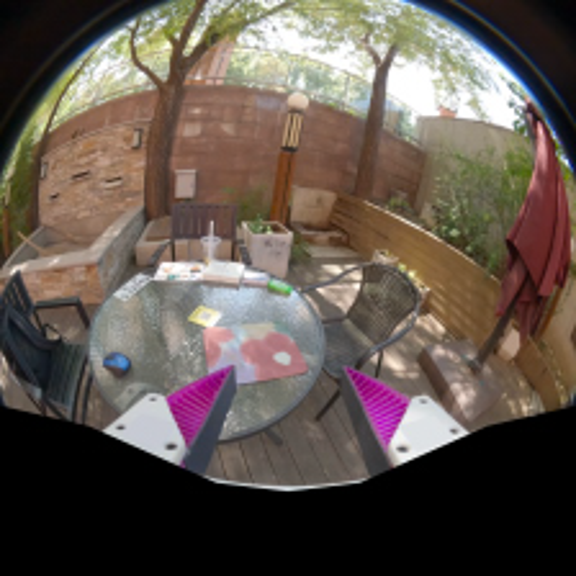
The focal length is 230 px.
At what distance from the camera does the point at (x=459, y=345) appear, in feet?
5.3
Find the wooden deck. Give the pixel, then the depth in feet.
(x=338, y=446), 3.2 feet
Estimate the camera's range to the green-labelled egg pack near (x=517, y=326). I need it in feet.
Not in this picture
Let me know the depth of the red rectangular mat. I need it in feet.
1.9
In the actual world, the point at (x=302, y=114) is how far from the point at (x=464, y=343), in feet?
9.6
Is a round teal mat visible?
No
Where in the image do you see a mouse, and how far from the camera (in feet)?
(x=117, y=363), 1.3 feet
